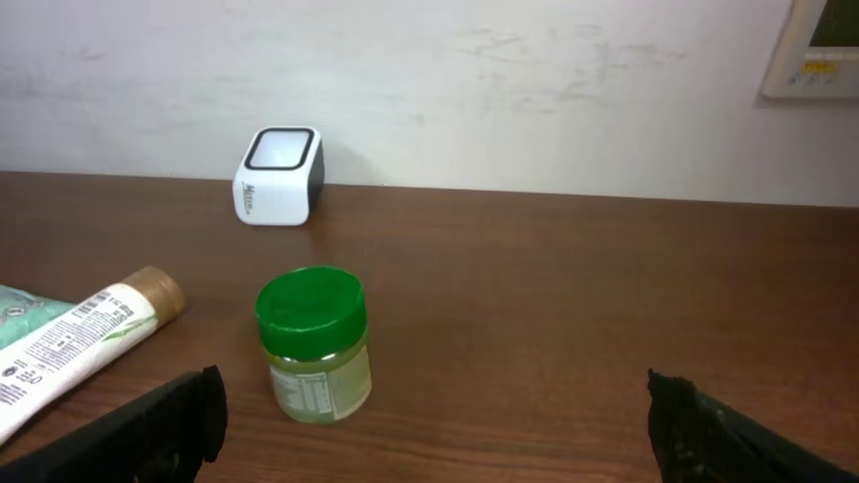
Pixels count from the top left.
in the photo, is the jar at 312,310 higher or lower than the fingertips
In the photo, the jar at 312,310 appears higher than the fingertips.

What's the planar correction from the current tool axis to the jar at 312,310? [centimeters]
The alignment correction needed for the jar at 312,310 in the tool frame is 6.8 centimeters to the left and 7.4 centimeters down.

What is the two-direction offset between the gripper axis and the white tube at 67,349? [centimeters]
It's 24.6 centimeters to the left and 12.0 centimeters down.

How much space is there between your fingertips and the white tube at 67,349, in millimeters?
Around 319 millimeters to the white tube at 67,349.

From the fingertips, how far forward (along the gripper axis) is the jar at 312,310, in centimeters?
Something like 14.5 centimeters.

